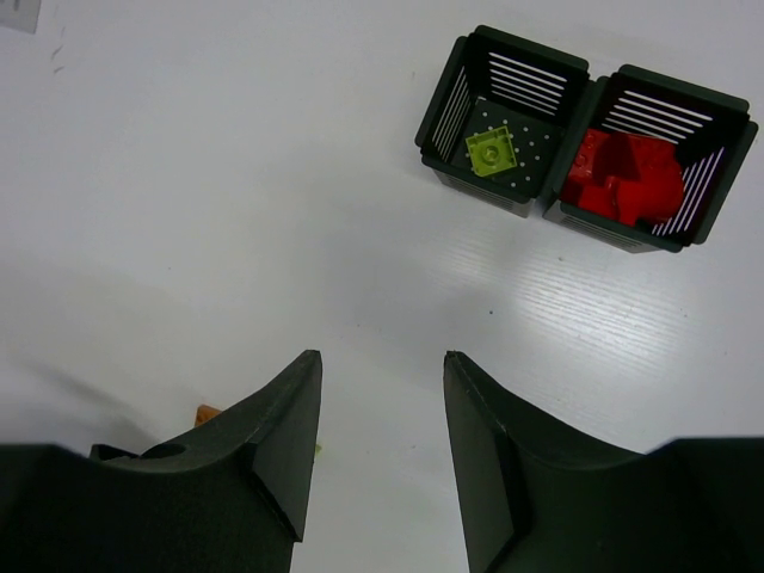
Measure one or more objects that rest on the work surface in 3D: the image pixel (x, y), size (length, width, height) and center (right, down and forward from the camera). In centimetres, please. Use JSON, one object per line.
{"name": "dark green plastic basket", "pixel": [714, 133], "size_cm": [8.9, 8.7, 10.7], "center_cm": [15.8, -7.2, 30.3]}

